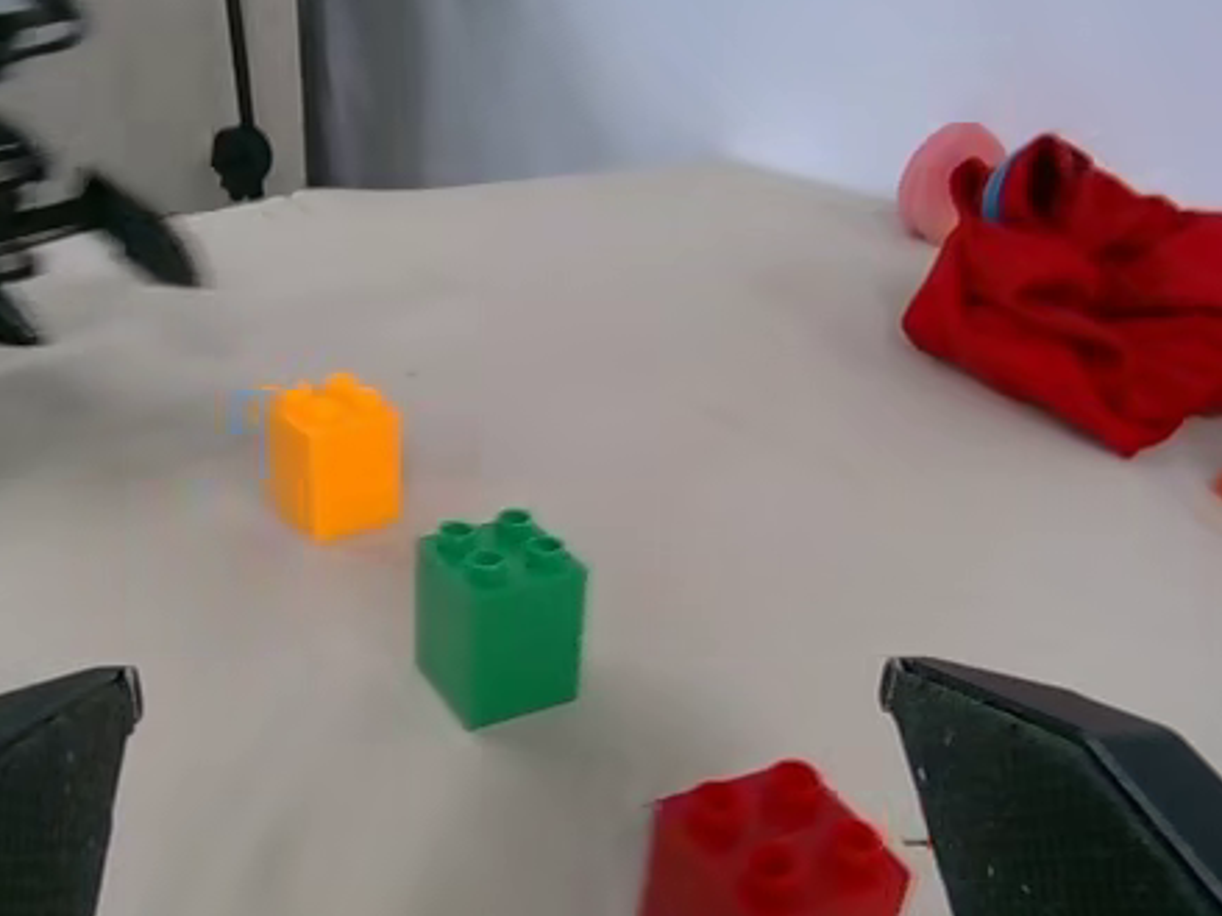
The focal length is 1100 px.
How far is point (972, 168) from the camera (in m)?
0.500
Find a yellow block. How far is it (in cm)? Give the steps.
Position in the image: (335, 432)
Edge pixels: (334, 377), (334, 538)
Span in the image = 538 − 377 = 161 px
True span ≈ 5.2 cm
Distance from the camera = focal length × true span / span in the image = 1100 × 5.2 / 161 = 35.5 cm
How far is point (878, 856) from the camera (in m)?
0.173
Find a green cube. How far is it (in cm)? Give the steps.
Position in the image: (496, 586)
Edge pixels: (501, 516), (501, 722)
Span in the image = 722 − 516 = 206 px
True span ≈ 5.0 cm
Distance from the camera = focal length × true span / span in the image = 1100 × 5.0 / 206 = 26.7 cm
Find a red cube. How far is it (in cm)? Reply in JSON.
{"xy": [775, 892], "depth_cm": 16.8}
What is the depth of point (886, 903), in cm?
17.4
